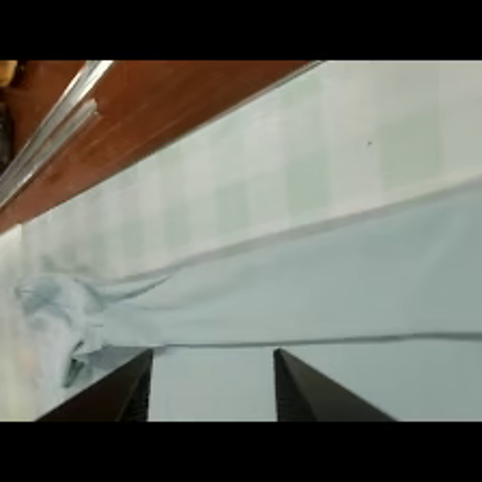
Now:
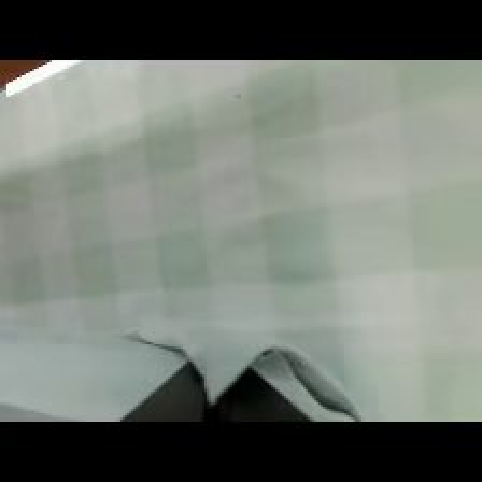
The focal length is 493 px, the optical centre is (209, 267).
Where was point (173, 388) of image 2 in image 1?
on the gripper
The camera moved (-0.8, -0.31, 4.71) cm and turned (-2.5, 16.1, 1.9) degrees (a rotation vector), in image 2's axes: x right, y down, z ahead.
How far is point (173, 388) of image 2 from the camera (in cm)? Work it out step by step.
Same point in image 1: it moves with the camera, so can't triangulate
Depth ≈ 15.2 cm
